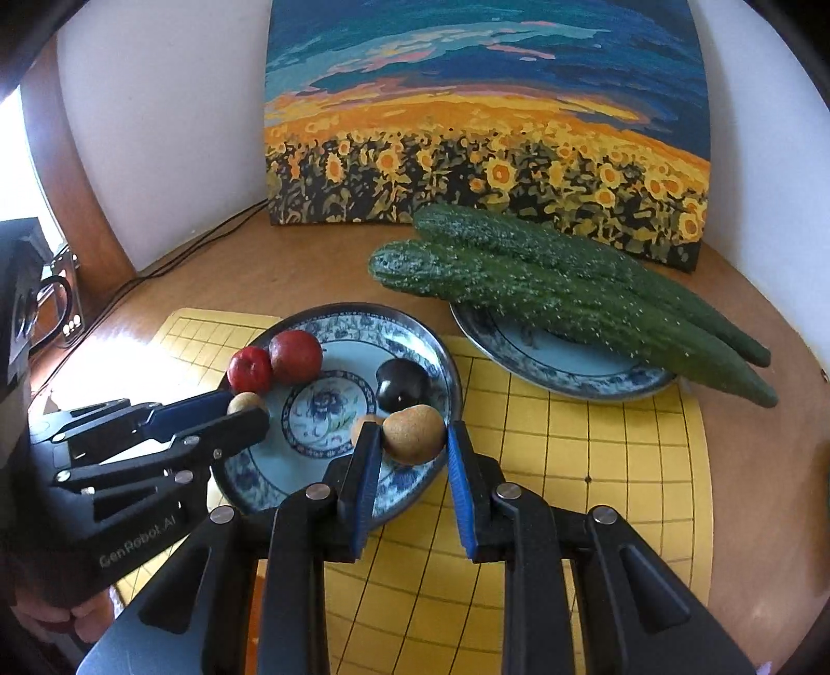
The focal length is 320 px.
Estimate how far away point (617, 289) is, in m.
0.14
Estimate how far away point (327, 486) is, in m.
0.08
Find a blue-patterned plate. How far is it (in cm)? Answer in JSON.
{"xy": [563, 366], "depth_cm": 17.0}
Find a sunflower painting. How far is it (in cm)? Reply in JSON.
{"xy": [569, 113], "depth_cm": 20.1}
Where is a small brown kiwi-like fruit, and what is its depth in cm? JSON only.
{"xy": [413, 432], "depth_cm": 11.2}
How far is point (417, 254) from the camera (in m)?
0.18
